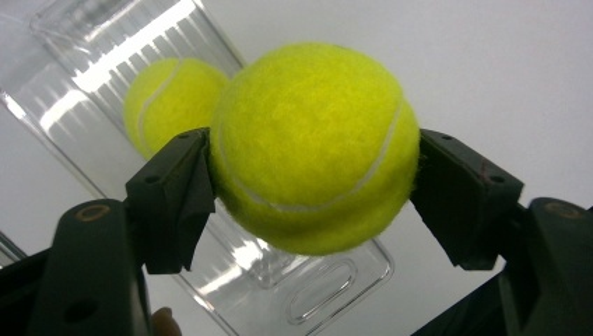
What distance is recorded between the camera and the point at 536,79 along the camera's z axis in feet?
0.785

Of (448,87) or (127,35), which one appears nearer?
(127,35)

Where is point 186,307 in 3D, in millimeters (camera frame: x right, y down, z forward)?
(-88, 112, 243)

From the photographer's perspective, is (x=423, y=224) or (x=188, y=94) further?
(x=423, y=224)

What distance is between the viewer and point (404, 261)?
25.7cm

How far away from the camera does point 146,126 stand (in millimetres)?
152

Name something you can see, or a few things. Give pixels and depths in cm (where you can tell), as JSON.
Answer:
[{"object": "held ball", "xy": [315, 147]}, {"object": "tray", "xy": [294, 290], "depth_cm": 25.0}]

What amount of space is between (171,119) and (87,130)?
0.103m

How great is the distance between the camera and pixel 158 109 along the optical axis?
150 millimetres

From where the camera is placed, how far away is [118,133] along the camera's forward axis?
21.3 cm

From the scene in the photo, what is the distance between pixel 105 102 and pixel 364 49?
0.610ft

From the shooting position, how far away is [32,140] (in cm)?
20.8

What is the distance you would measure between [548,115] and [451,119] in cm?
8.5

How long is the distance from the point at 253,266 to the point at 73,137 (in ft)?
0.527

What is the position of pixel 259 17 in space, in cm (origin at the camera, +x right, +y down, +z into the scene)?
(-2.6, -10.4, 20.8)

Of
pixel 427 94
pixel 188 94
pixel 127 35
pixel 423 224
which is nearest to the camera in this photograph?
pixel 188 94

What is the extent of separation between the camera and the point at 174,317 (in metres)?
0.243

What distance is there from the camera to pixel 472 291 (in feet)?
0.887
